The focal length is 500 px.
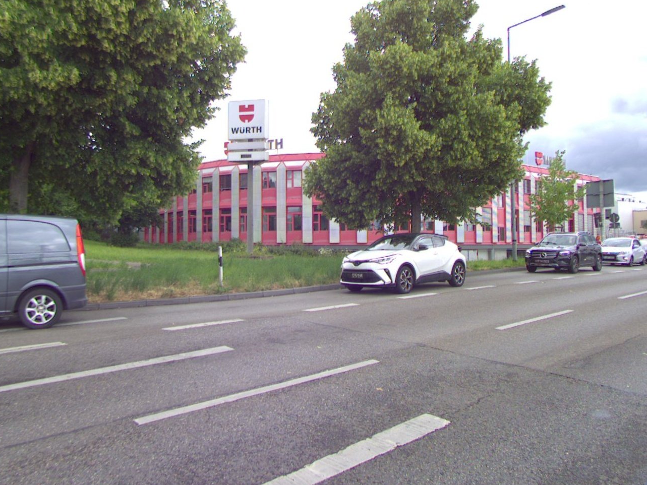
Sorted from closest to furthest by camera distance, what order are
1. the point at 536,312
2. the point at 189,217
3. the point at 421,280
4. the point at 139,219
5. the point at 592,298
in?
1. the point at 536,312
2. the point at 592,298
3. the point at 421,280
4. the point at 139,219
5. the point at 189,217

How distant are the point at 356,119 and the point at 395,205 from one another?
3.57m

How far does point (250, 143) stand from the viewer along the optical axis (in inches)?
1045

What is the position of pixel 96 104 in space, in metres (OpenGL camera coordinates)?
(-4.38, 2.56, -9.18)

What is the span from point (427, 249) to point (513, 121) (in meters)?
7.66

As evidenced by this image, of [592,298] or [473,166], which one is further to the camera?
[473,166]

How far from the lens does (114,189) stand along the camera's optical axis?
1391 centimetres

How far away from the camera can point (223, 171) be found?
138 feet

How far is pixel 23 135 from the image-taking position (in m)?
10.1

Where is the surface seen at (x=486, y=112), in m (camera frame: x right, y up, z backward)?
(5.51, 4.26, -17.55)

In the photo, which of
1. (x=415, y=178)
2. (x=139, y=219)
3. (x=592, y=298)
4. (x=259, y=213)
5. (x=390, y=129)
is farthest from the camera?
(x=139, y=219)

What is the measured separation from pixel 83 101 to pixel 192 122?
4.01 m

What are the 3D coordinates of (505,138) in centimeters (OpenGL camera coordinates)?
(604, 336, -1741)

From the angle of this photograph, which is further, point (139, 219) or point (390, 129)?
point (139, 219)

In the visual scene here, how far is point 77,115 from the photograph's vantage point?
32.2 feet

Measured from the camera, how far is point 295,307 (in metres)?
9.72

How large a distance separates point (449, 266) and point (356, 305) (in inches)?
204

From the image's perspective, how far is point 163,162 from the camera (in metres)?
11.6

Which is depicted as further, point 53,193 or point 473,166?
point 473,166

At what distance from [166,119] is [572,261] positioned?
16848 mm

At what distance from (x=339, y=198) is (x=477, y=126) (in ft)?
19.2

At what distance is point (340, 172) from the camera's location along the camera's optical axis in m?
19.4

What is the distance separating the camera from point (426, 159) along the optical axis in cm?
1769
